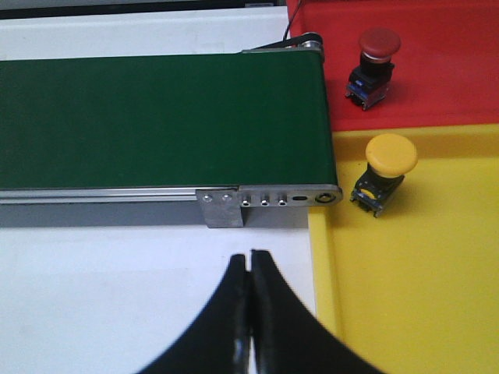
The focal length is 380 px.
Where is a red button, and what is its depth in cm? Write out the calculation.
Location: (378, 42)
Endpoints: (359, 42), (400, 42)
Size in the image = 400 - 359 = 41 px
Real size ≈ 3.7 cm
Distance from the camera = focal length * real size / size in the image = 380 * 3.7 / 41 = 34.3 cm
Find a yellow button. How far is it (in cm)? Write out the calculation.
Location: (391, 152)
Endpoints: (366, 155), (416, 155)
Size in the image = 416 - 366 = 50 px
Real size ≈ 3.7 cm
Distance from the camera = focal length * real size / size in the image = 380 * 3.7 / 50 = 28.1 cm
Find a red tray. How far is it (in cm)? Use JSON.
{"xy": [446, 73], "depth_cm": 44.0}
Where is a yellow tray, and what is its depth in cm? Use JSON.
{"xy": [406, 280], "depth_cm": 31.9}
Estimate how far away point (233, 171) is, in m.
0.303
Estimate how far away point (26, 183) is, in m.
0.306
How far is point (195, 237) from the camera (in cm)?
35.3
